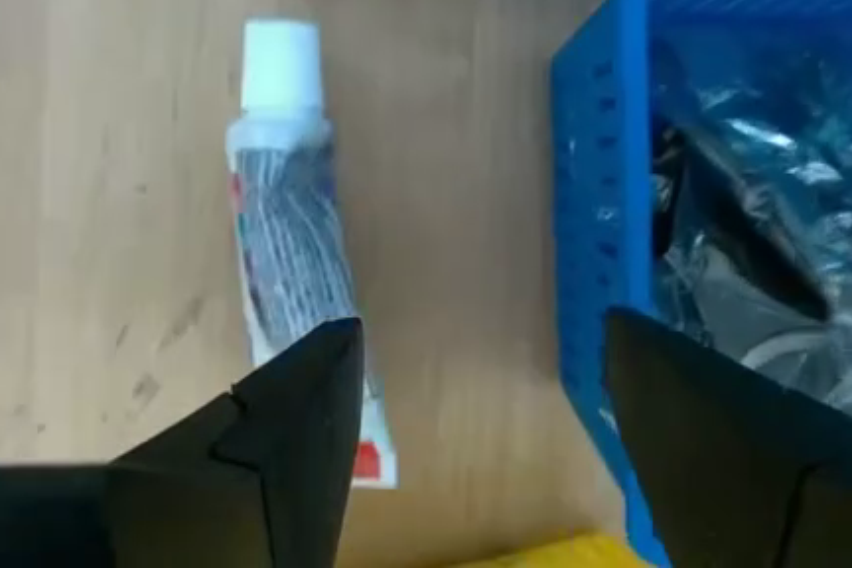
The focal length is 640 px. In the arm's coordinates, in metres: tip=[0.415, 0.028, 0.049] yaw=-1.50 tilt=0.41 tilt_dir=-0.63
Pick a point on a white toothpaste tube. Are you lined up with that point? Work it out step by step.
White toothpaste tube: pixel (294, 269)
Where the gripper would land: (410, 291)
Gap right in the image ≈ -0.028 m
Gap up in the image ≈ 0.009 m
Image right, in the arm's axes = (cos(yaw), sin(yaw)) = (cos(-1.50), sin(-1.50)) = (0.071, -0.997)
Image up, in the arm's axes = (-sin(yaw), cos(yaw)) = (0.997, 0.071)
Move = gap right × image right + gap up × image up = -0.028 × (0.071, -0.997) + 0.009 × (0.997, 0.071) = (0.007, 0.029) m
New position = tip + move = (0.415, 0.028) + (0.007, 0.029) = (0.422, 0.057) m
Distance to move = √(0.007² + 0.029²) = 0.030 m
Lined up (within 0.02 m)? 0.030 ≥ 0.02, so no
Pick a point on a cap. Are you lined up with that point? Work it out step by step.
Cap: pixel (283, 81)
Where the gripper would land: (410, 291)
Gap right in the image ≈ -0.031 m
Gap up in the image ≈ 0.046 m
Image right, in the arm's axes = (cos(yaw), sin(yaw)) = (cos(-1.50), sin(-1.50)) = (0.071, -0.997)
Image up, in the arm's axes = (-sin(yaw), cos(yaw)) = (0.997, 0.071)
Move = gap right × image right + gap up × image up = -0.031 × (0.071, -0.997) + 0.046 × (0.997, 0.071) = (0.044, 0.034) m
New position = tip + move = (0.415, 0.028) + (0.044, 0.034) = (0.459, 0.062) m
Distance to move = √(0.044² + 0.034²) = 0.056 m
Lined up (within 0.02 m)? 0.056 ≥ 0.02, so no
